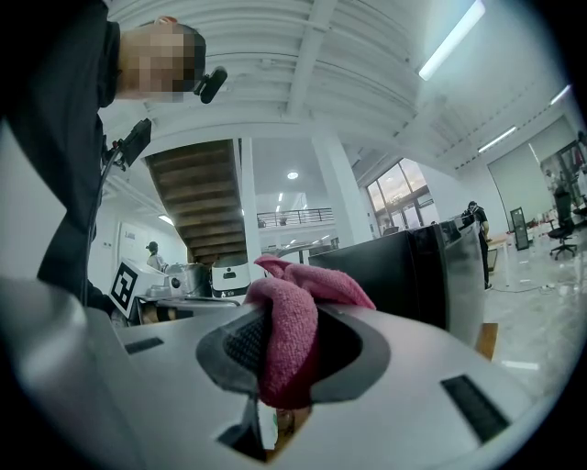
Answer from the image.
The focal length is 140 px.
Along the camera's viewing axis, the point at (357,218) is 1.17 m out.
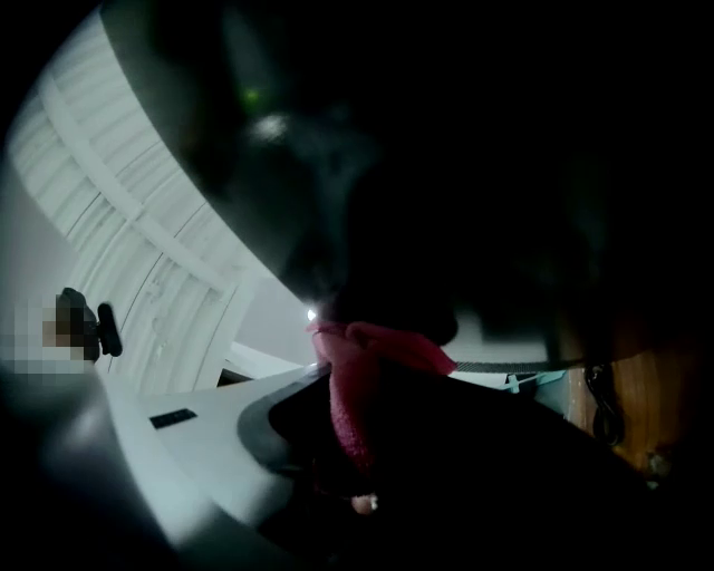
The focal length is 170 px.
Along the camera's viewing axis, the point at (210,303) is 1.37 m out.
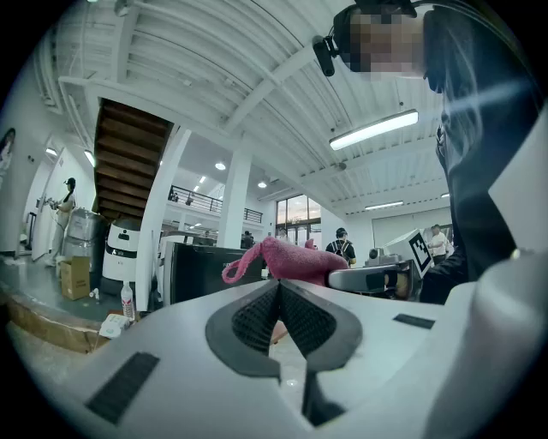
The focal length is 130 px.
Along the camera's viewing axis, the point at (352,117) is 1.36 m out.
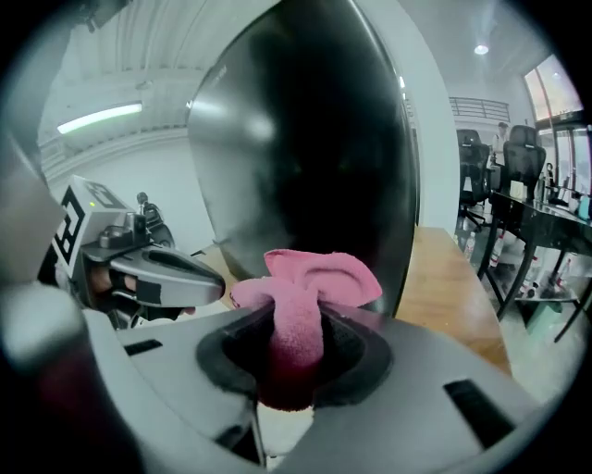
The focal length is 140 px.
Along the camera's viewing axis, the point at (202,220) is 2.93 m out.
